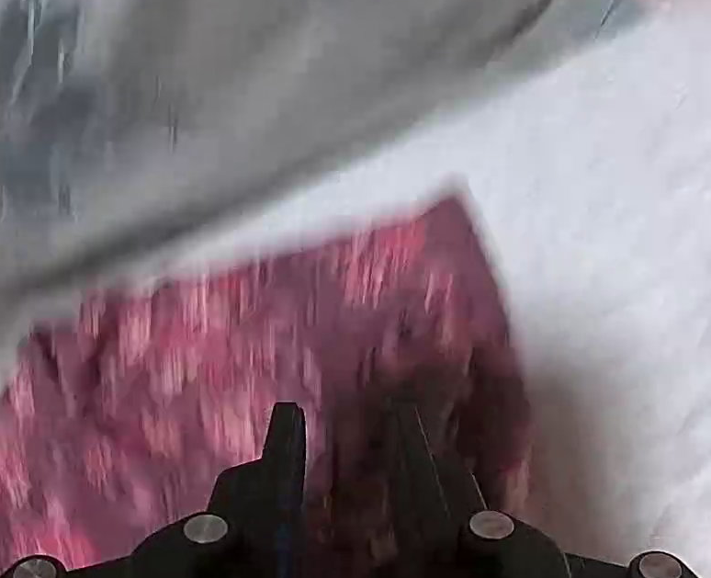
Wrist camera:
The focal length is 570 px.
1. How far away does the spot at pixel [73, 439] sit from the point where this was shot?
23.5cm
2. Distance from the spot at pixel [497, 387] to the spot at pixel [248, 74]?
21.3cm
3. I'm wondering how far the spot at pixel [73, 439] is from the spot at pixel [234, 426].
9.6cm
